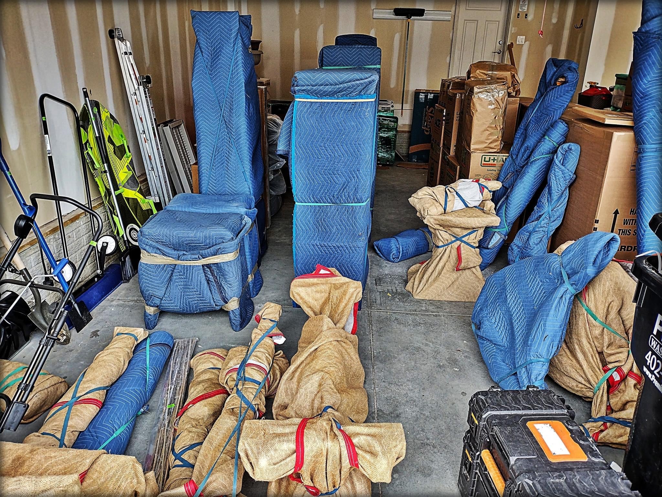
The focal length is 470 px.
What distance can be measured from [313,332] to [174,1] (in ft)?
13.4

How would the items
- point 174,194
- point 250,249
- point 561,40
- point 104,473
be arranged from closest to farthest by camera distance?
point 104,473, point 250,249, point 174,194, point 561,40

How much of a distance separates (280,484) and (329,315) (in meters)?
1.03

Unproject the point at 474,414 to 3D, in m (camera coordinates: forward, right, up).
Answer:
(1.57, 0.48, -0.56)

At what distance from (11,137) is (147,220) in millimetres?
845

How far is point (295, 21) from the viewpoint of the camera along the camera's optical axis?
7430mm

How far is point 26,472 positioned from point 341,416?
106cm

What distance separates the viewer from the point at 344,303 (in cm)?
260

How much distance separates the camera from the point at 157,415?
2.23 m

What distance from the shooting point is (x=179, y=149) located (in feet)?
14.4

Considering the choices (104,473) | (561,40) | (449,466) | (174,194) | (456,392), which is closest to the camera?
(104,473)

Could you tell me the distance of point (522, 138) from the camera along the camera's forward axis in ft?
12.4

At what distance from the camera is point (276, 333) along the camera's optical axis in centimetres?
244

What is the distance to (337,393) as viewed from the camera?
78.8 inches

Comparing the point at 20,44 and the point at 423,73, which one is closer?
the point at 20,44

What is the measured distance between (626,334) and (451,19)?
21.2 feet

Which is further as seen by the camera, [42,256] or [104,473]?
[42,256]

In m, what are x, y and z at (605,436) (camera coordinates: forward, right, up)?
(2.09, 1.23, -0.84)

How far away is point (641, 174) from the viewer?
271cm

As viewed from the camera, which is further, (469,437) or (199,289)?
(199,289)

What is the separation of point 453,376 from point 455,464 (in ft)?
2.02

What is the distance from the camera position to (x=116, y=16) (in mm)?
3635

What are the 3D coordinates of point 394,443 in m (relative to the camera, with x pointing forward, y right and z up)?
(1.62, 0.22, -0.68)
